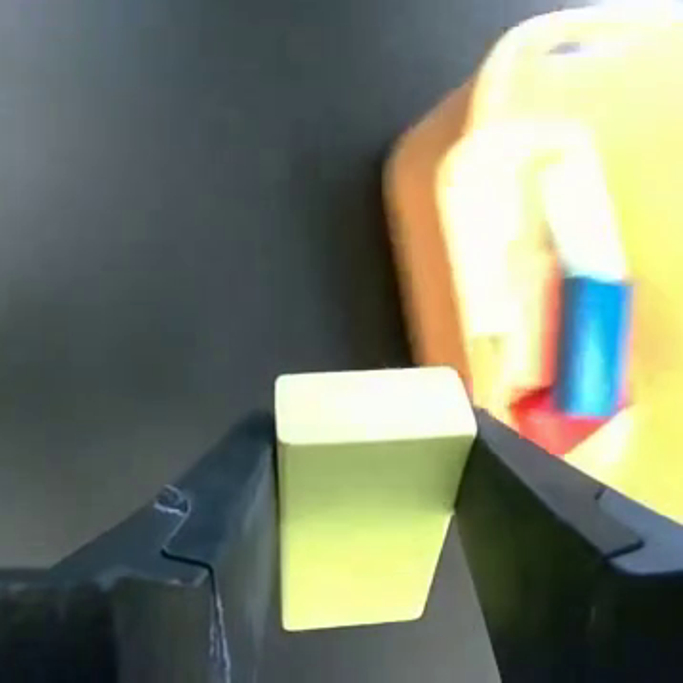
Operator: Suppose someone stood far beyond both objects, looking straight back toward the camera. Which would be nearer to them, the yellow-green block @ (378, 426) or the blue block @ (594, 336)?
a. the yellow-green block
b. the blue block
Robot: b
Operator: Considering only the blue block @ (594, 336) and the yellow-green block @ (378, 426), is the yellow-green block @ (378, 426) in the background or the foreground?
a. the background
b. the foreground
Robot: b
Operator: Is the yellow-green block @ (378, 426)'s center x pixel coordinate less than the blue block @ (594, 336)'s?
a. no
b. yes
Robot: b
Operator: If this photo were printed on clear film and viewed from the back, would the yellow-green block @ (378, 426) be on the left or right of the blue block @ (594, 336)?
a. right
b. left
Robot: a
